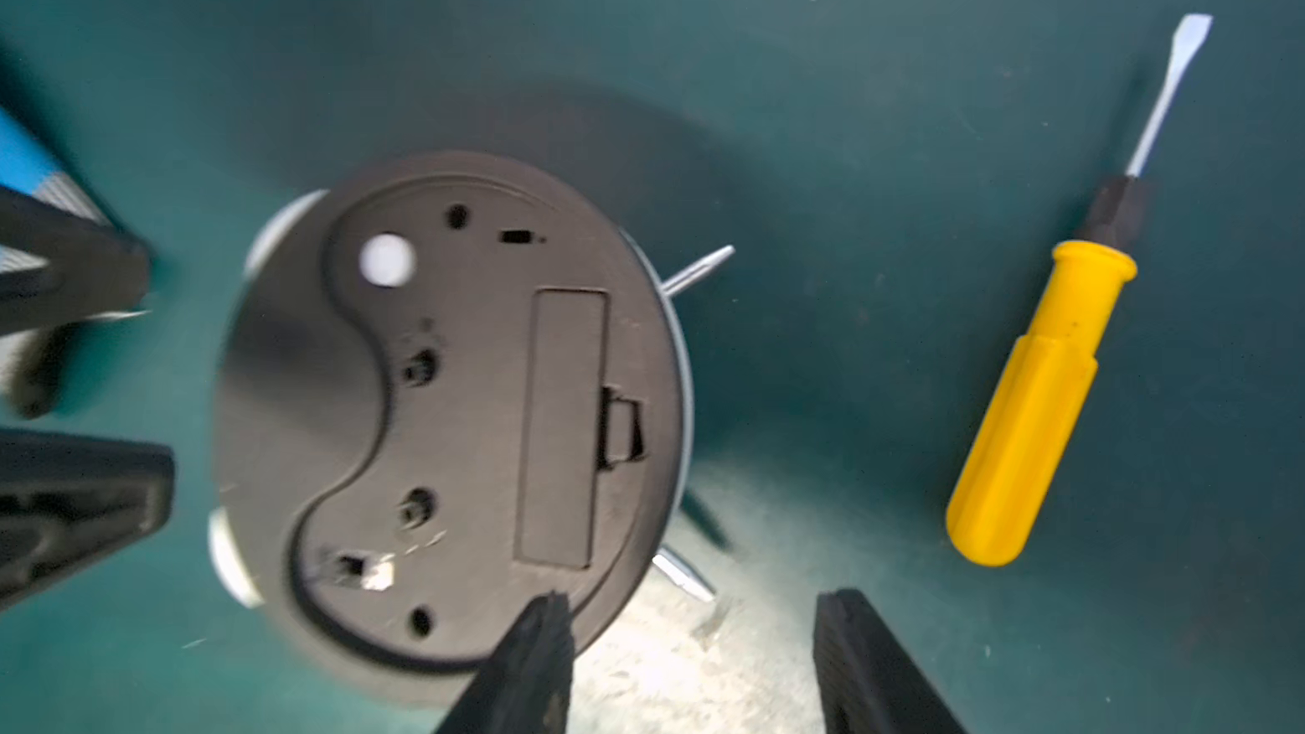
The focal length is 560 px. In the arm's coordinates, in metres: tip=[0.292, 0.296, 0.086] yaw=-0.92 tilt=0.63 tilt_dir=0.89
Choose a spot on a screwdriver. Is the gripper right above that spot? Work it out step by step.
Screwdriver: at (1047, 377)
Going straight down, the gripper lands at: (728, 537)
Gap right in the picture ≈ 0.084 m
Gap up in the picture ≈ 0.043 m
Picture right, in the arm's axes = (cos(yaw), sin(yaw)) = (cos(-0.92), sin(-0.92)) = (0.606, -0.796)
Picture up, in the arm's axes = (-sin(yaw), cos(yaw)) = (0.796, 0.606)
Move = gap right × picture right + gap up × picture up = 0.084 × (0.606, -0.796) + 0.043 × (0.796, 0.606) = (0.085, -0.041) m
Goal = tip + move = (0.292, 0.296) + (0.085, -0.041) = (0.377, 0.255) m
Distance to move = √(0.085² + (-0.041)²) = 0.094 m
Lined up (within 0.02 m)? 0.094 ≥ 0.02, so no
